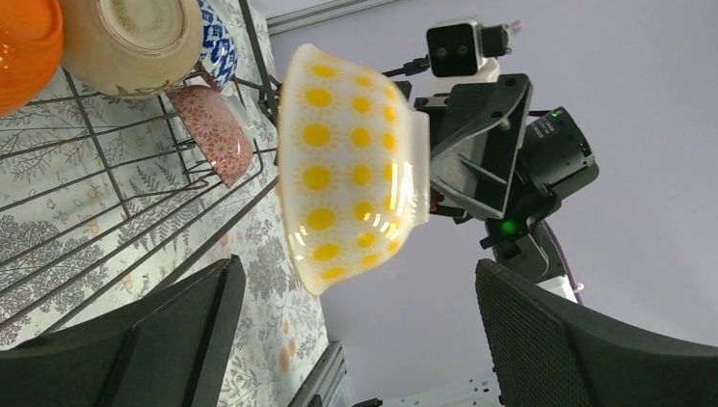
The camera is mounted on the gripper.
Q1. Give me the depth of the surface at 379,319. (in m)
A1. 0.951 m

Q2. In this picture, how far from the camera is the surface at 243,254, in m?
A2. 0.597 m

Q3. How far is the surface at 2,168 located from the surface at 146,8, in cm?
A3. 14.9 cm

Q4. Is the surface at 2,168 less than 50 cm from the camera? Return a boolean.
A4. True

